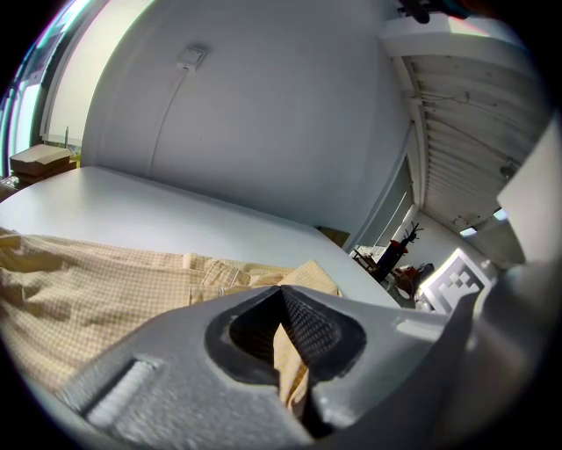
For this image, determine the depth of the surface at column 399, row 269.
3.387 metres.
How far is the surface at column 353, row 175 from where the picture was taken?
0.942 metres.
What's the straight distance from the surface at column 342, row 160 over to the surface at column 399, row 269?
4.798 metres.
